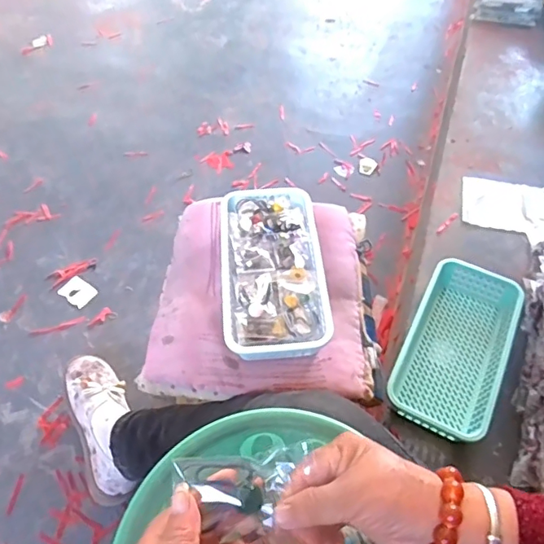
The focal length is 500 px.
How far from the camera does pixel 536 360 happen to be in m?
0.688

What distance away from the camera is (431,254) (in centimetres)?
85.4

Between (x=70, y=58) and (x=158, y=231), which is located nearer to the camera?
(x=158, y=231)

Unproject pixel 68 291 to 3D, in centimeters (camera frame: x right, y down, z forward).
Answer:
(-40.5, 3.8, 100.3)

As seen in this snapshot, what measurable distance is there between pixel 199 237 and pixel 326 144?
0.694 m

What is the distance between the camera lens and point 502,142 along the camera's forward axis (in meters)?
1.042

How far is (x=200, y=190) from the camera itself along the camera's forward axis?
3.921 feet

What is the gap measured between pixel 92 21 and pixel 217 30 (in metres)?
0.431

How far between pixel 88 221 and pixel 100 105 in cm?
43.9

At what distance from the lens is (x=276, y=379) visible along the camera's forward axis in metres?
0.603

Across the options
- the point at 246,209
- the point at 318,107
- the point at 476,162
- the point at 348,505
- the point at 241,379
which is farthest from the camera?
the point at 318,107

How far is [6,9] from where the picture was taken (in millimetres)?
1714

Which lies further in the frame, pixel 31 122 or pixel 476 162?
pixel 31 122

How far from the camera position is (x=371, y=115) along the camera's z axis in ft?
4.654

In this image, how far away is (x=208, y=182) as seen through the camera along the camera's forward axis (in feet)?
3.984

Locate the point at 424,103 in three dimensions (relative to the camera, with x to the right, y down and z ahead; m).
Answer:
(0.439, -0.486, 1.447)

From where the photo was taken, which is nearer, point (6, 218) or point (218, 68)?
point (6, 218)

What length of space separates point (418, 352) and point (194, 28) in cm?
137.8

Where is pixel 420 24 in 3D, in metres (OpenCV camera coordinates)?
(0.508, -0.847, 1.718)

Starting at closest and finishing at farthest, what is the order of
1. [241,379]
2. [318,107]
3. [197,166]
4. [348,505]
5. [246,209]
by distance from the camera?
[348,505] → [241,379] → [246,209] → [197,166] → [318,107]

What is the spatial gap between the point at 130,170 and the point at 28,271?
0.360 metres

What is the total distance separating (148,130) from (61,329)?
24.84 inches

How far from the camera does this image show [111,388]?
0.808 metres
